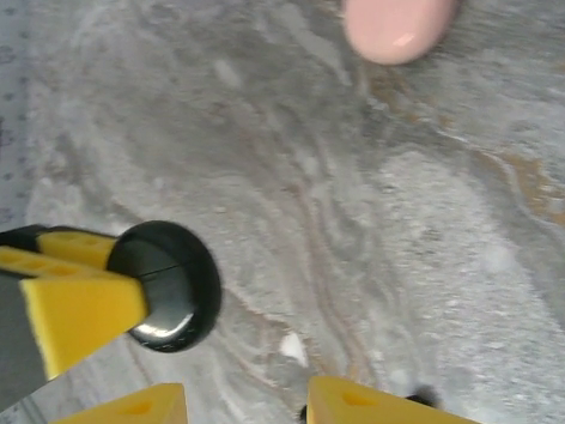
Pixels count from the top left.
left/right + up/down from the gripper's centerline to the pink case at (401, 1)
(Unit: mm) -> Move 63 mm right and 71 mm up to align with the pink case.
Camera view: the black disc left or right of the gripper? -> Confirmed: left.
